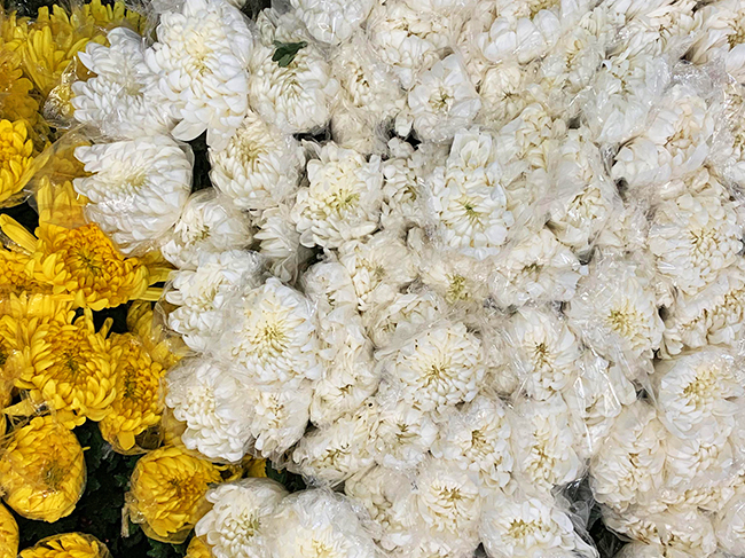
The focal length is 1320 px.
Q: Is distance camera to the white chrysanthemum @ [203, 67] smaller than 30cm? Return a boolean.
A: false
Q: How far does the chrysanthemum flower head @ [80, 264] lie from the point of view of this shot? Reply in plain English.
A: 88.8cm or so.
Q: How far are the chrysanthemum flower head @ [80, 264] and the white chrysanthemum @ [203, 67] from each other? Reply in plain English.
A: roughly 15.7cm
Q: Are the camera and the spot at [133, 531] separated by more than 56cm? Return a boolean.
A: true
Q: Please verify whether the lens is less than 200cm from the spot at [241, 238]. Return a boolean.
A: true
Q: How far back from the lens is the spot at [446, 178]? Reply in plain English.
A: I'd estimate 81.6cm.
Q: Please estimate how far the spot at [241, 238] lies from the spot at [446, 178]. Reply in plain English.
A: roughly 15.7cm
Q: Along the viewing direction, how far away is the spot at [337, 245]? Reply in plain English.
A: 87.4cm, roughly.
